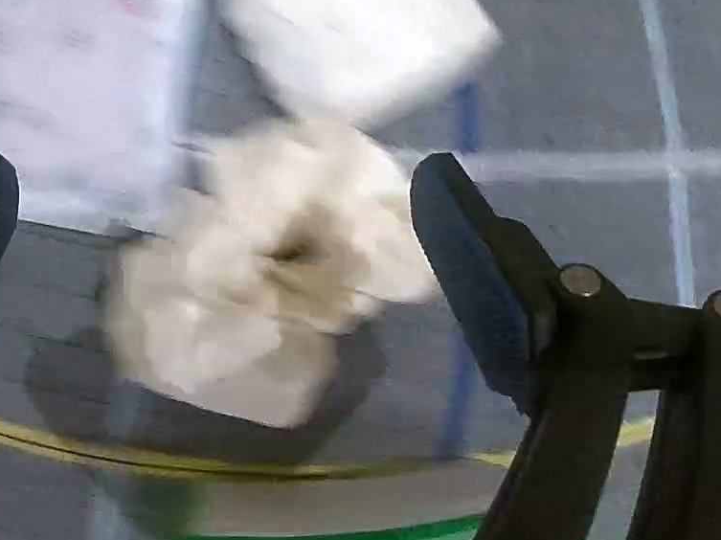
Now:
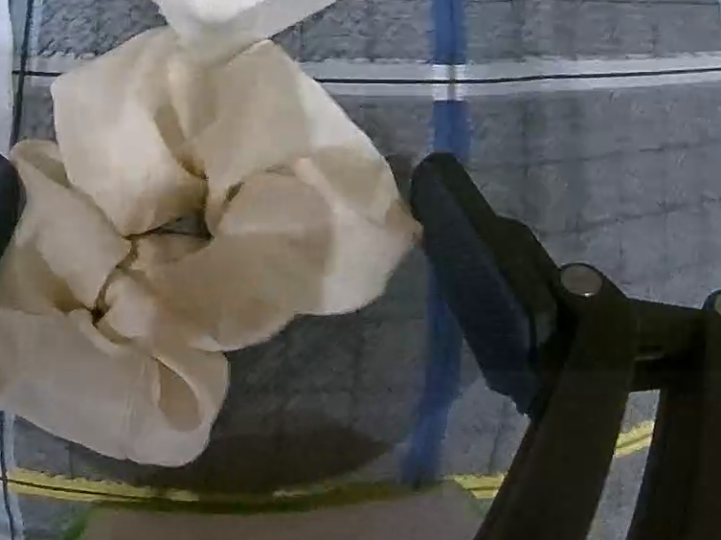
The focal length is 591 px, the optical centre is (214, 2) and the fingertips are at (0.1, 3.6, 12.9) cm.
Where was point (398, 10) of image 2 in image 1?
[432, 116]
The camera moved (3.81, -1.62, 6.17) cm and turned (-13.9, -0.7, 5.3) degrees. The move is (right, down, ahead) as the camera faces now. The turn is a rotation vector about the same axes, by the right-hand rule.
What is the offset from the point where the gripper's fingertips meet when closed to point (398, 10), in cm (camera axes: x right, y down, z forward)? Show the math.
Same point in image 1: (432, 116)
Lens distortion: too large to triangulate
Estimated depth ≈ 13.7 cm
Right of the camera = (x − centre x) × depth / focal length = (398 − 214) × 13.7 / 591 = 4.3 cm
Down from the camera = (y − centre y) × depth / focal length = (10 − 2) × 13.7 / 591 = 0.2 cm
From the fingertips = (right, down, depth) − fingertips = (4.3, 0.2, 13.7) − (0.1, 3.6, 12.9) = (4.2, -3.4, 0.8) cm
Between the fingers? no
